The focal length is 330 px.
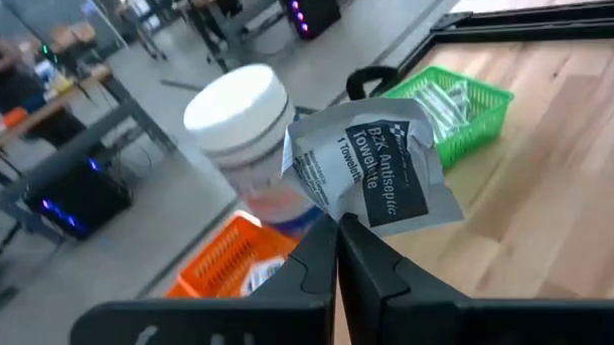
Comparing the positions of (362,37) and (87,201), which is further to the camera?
(362,37)

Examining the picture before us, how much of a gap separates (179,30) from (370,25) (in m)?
3.92

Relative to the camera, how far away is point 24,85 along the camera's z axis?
8.342 ft

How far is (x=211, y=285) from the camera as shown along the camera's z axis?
0.42m

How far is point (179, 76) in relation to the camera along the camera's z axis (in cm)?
448.8

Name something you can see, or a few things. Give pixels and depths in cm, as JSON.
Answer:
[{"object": "square white towelette packet", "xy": [372, 175], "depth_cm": 9.7}]

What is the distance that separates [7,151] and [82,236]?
0.92 meters

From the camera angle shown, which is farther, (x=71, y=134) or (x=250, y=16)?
(x=250, y=16)

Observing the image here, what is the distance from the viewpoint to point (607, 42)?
1.472ft

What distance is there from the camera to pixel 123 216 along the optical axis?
2.52 metres

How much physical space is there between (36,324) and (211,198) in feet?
4.27

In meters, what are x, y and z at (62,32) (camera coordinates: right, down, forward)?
(-3.369, -1.930, 4.509)

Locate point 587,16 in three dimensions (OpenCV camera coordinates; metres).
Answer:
(0.426, -0.237, 0.490)

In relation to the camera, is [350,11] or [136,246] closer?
[136,246]

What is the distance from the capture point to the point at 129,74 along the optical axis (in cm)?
521.9

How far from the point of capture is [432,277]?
66 millimetres

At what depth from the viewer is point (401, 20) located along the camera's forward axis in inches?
115.30

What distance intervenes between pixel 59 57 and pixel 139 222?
55.41 inches
